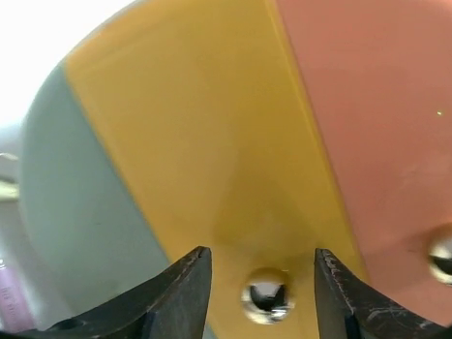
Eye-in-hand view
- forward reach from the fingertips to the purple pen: 0.4 inches
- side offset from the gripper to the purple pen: 5.2 inches left
